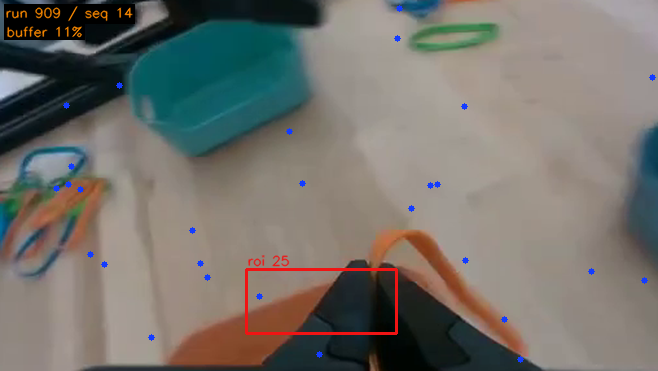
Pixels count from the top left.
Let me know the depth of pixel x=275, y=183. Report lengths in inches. 13.7 inches
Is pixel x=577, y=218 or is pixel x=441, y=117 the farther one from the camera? pixel x=441, y=117
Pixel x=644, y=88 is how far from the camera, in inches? 11.9 inches
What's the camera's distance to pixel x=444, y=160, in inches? 12.4 inches
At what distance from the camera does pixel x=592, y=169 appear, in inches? 10.9 inches
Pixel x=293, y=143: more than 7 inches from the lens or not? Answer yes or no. yes
